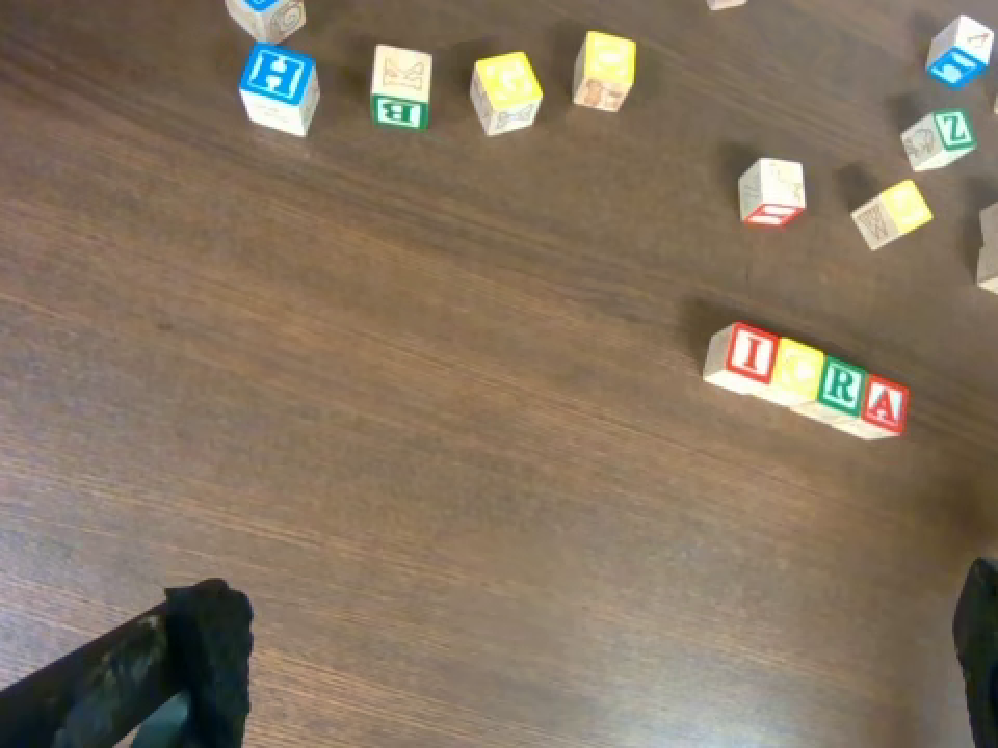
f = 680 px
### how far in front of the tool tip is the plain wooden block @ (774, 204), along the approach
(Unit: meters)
about 0.349 m

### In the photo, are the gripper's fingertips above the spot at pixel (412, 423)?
no

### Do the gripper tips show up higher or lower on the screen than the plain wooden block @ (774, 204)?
lower

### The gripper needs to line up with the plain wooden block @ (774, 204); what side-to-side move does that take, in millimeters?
118 mm right

